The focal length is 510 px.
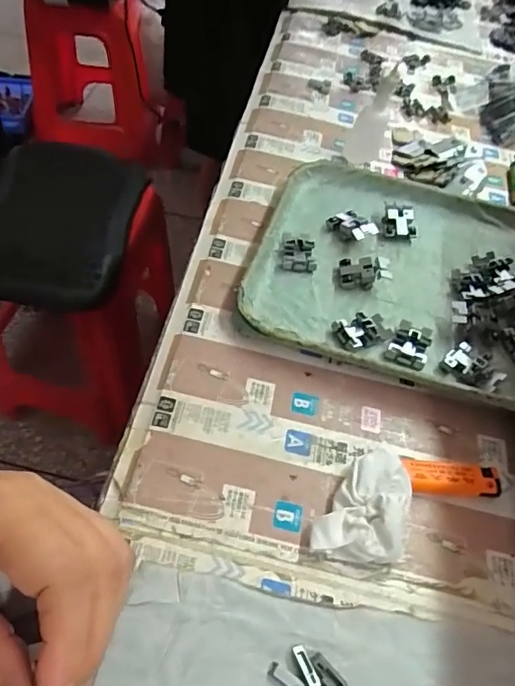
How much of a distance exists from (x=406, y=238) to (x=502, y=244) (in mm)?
102

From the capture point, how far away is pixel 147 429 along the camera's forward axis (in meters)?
0.378

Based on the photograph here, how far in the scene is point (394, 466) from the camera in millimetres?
372

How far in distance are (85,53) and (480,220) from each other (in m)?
1.644

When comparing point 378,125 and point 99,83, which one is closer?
point 378,125

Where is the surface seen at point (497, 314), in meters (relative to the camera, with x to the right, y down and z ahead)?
(0.210, -0.023, 0.477)

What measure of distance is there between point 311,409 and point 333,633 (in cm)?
16.4

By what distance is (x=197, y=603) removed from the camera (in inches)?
12.13

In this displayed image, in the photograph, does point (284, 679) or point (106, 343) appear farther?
point (106, 343)

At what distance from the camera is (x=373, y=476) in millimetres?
366

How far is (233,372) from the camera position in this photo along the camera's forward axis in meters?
0.422

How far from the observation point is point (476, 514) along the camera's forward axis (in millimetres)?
385

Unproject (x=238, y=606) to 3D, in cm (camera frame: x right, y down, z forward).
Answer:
(-1.3, 16.9, 31.2)

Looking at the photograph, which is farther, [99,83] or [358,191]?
[99,83]

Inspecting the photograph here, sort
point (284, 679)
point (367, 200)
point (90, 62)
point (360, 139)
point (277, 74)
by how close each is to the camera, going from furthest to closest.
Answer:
point (90, 62) → point (277, 74) → point (360, 139) → point (367, 200) → point (284, 679)

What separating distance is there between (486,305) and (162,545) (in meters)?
0.352

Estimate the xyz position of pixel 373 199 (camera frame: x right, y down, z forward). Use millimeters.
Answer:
(121, -150, 571)

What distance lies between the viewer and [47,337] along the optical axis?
4.249ft

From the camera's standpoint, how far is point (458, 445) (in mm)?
419

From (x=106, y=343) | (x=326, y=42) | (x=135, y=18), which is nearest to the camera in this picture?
(x=326, y=42)

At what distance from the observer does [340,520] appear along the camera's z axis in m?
0.344

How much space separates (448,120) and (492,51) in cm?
25.8

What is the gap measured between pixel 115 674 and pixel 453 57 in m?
0.919
